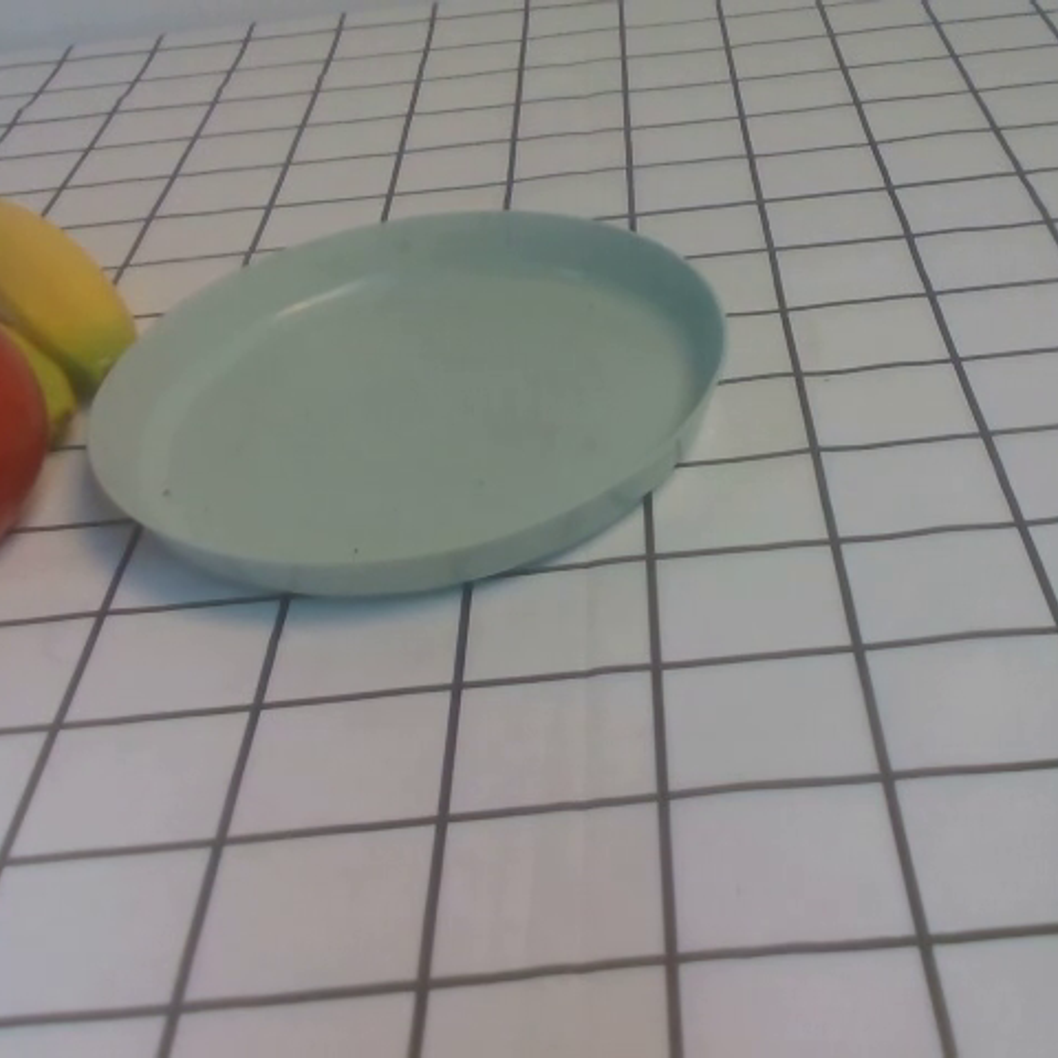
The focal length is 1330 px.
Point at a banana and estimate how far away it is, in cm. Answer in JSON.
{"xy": [36, 281], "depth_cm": 45.1}
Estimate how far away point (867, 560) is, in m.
0.36
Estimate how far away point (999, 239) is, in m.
0.50
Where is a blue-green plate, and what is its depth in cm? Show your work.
Pixel: (408, 406)
Edges: (95, 469), (722, 343)
Apparent span = sqrt((722 - 95)^2 + (469 - 343)^2) = 640 px
True span: about 19.4 cm
Distance from the camera = focal length * true span / apparent span = 1330 * 19.4 / 640 = 40.3 cm
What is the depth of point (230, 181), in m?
0.61
